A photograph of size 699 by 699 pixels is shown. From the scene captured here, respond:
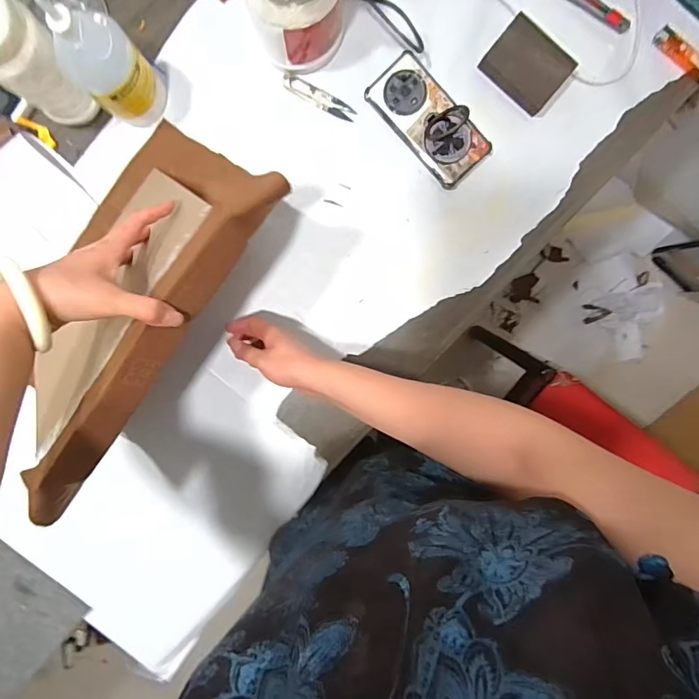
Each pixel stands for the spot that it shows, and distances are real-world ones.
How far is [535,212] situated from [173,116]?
0.519 metres

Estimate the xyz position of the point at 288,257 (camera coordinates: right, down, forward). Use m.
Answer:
(-0.087, -0.131, 0.613)

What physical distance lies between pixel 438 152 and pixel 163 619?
80.7 cm

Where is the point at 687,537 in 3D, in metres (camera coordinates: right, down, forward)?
(0.172, 0.096, 0.238)

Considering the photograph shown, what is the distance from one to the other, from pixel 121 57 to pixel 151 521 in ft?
2.050

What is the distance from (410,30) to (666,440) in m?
1.689

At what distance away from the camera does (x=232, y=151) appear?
1.931 feet

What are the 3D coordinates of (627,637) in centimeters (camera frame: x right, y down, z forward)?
(10.6, 11.0, 17.8)

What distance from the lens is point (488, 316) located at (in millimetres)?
1478

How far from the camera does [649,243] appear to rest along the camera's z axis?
156.3 centimetres

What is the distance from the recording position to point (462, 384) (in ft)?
4.879

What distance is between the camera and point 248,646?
0.255m

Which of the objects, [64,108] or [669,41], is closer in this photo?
[64,108]

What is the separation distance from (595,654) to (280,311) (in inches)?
20.13

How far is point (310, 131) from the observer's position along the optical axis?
1.931 feet

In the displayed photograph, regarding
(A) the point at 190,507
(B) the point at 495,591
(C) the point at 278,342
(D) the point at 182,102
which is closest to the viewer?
(B) the point at 495,591

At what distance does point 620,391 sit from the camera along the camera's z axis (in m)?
1.705

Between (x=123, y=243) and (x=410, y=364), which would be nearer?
(x=123, y=243)

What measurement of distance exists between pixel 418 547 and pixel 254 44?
2.043 ft

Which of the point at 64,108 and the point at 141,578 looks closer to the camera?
the point at 64,108

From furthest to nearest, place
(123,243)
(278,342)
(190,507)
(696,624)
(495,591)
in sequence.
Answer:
(190,507) > (278,342) > (123,243) > (495,591) > (696,624)

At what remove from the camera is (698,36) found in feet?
2.025

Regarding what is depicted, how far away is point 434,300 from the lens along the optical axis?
2.048 ft
